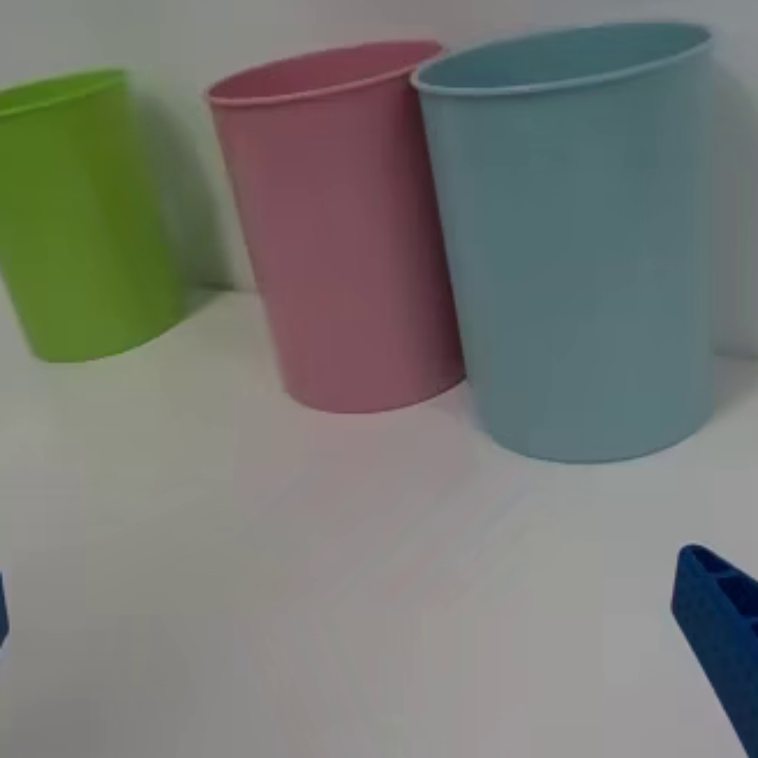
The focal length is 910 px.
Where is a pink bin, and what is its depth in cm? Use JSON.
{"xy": [333, 188], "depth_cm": 52.6}
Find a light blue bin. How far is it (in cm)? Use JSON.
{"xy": [574, 209], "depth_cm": 43.6}
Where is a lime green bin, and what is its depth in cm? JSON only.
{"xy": [65, 192], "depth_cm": 70.5}
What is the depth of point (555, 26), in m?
0.543
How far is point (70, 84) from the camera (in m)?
0.811
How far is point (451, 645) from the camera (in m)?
0.421
